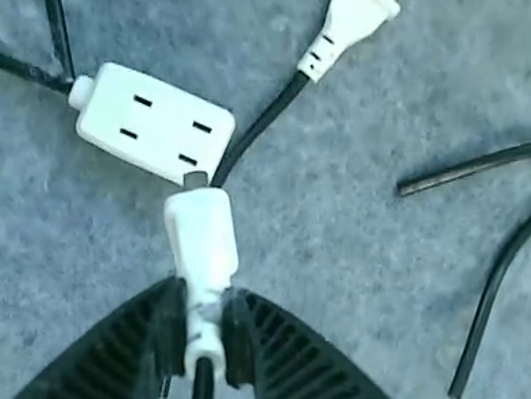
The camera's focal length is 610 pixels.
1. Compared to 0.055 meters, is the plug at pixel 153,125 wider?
No.
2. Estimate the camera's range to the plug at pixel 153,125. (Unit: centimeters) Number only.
20.8
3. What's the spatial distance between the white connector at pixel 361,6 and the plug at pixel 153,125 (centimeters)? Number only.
8.3
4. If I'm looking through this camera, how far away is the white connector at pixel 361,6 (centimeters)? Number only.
21.1
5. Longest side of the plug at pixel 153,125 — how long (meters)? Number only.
0.059
